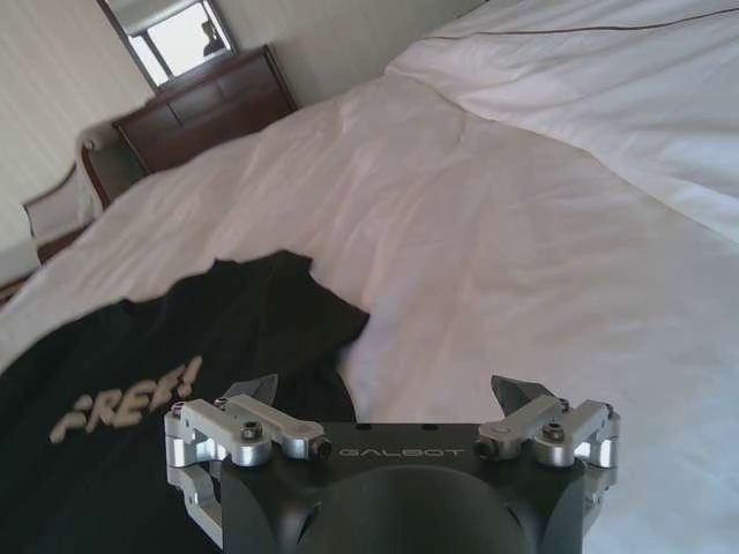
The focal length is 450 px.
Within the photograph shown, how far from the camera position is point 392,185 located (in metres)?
0.675

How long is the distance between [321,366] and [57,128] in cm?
384.2

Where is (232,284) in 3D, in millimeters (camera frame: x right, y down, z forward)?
(-177, 5, 609)

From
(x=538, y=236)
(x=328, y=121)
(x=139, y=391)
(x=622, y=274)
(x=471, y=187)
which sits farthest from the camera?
(x=328, y=121)

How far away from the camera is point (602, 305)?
1.078 ft

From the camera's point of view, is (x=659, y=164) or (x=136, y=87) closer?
(x=659, y=164)

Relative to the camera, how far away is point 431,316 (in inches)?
15.76

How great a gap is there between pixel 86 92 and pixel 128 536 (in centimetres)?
374.1

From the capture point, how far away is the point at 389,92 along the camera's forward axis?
1.139 meters

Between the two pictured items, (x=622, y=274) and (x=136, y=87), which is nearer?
(x=622, y=274)

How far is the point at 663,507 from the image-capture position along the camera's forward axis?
228 millimetres

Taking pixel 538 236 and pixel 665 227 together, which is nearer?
pixel 665 227

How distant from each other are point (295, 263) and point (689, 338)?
422 mm

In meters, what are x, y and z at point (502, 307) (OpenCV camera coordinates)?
(0.114, 0.022, 0.371)

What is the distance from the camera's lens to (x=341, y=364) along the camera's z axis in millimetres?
403

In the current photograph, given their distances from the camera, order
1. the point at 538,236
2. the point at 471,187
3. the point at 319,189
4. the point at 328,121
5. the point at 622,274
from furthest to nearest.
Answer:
the point at 328,121 > the point at 319,189 > the point at 471,187 > the point at 538,236 > the point at 622,274

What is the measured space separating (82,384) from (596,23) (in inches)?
32.30

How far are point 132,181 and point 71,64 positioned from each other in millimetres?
914

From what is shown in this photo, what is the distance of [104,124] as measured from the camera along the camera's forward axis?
2892 millimetres

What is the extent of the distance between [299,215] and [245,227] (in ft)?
0.350

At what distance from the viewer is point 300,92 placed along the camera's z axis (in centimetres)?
338.3

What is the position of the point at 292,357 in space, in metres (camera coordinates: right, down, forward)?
(-0.067, 0.072, 0.426)

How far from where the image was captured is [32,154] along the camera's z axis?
3.357m
